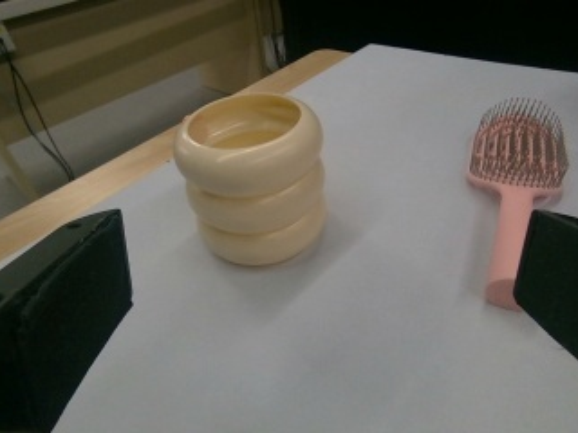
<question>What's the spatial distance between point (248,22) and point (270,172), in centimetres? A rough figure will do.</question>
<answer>166</answer>
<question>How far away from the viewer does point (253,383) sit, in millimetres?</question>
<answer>230</answer>
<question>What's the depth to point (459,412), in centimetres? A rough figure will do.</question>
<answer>21</answer>
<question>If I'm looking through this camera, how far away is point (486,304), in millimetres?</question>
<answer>254</answer>
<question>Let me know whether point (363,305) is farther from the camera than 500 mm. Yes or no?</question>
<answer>no</answer>
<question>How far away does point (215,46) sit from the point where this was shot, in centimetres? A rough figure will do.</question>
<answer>163</answer>
